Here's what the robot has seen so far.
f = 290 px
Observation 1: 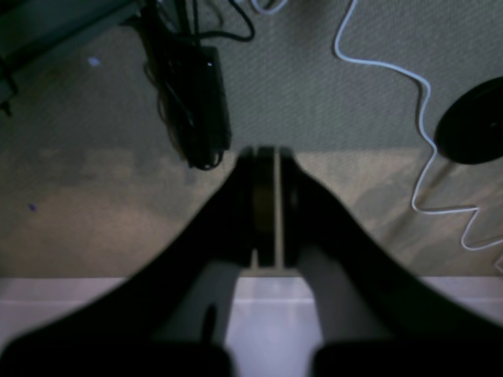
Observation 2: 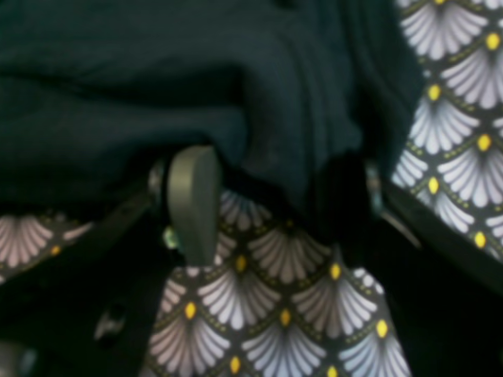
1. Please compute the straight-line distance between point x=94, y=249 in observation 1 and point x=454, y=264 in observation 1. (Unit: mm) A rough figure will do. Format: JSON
{"result_mm": 983}
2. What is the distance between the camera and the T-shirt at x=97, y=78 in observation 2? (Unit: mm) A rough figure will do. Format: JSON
{"result_mm": 110}
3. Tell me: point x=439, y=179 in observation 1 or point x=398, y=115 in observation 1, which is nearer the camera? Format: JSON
{"result": "point x=398, y=115 in observation 1"}
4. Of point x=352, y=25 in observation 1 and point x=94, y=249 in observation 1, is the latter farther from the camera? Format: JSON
{"result": true}
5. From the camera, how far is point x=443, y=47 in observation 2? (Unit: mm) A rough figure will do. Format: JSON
{"result_mm": 111}
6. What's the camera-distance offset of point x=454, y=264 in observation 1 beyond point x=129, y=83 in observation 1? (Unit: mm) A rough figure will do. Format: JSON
{"result_mm": 276}
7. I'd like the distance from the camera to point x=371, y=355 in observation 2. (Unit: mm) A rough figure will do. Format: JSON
{"result_mm": 104}
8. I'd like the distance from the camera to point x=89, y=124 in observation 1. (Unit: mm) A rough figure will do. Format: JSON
{"result_mm": 548}
